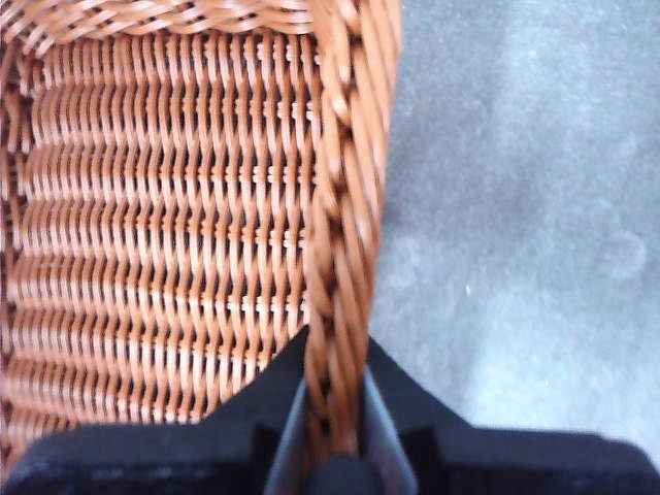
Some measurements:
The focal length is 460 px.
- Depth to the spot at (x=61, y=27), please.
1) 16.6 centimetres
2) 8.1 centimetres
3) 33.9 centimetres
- 1)
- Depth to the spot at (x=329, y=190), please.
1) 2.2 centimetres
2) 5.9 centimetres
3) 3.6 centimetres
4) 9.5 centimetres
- 4)
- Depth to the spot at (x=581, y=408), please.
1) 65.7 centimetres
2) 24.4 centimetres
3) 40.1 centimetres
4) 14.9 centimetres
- 4)
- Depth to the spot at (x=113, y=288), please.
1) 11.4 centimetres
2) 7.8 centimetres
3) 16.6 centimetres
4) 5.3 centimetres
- 3)
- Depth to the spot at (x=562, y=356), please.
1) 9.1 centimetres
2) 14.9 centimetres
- 2)
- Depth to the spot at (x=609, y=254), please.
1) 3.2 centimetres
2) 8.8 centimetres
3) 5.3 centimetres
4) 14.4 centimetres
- 4)
